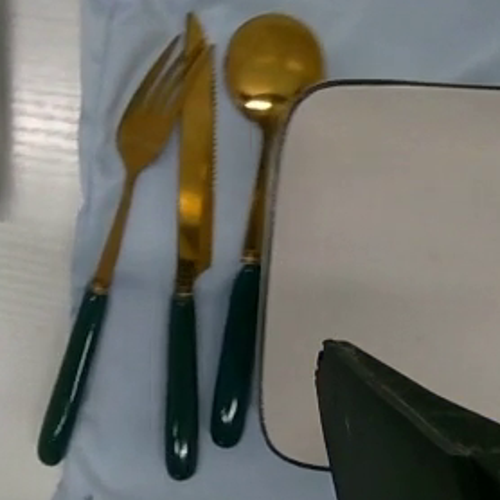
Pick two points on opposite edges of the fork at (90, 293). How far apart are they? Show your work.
Physical span ≈ 18.2 cm
Edges: (37, 443), (181, 38)
Apparent span = sqrt((181 - 37)^2 + (443 - 38)^2) = 430 px
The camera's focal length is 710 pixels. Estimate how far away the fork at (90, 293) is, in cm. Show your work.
Distance from the camera = focal length * physical span / apparent span = 710 * 18.2 / 430 = 30.1 cm
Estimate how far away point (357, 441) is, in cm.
12.1
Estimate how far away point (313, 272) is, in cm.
28.5
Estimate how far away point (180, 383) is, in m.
0.303
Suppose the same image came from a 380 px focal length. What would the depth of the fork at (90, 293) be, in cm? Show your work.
Distance from the camera = focal length * physical span / apparent span = 380 * 18.2 / 430 = 16.1 cm
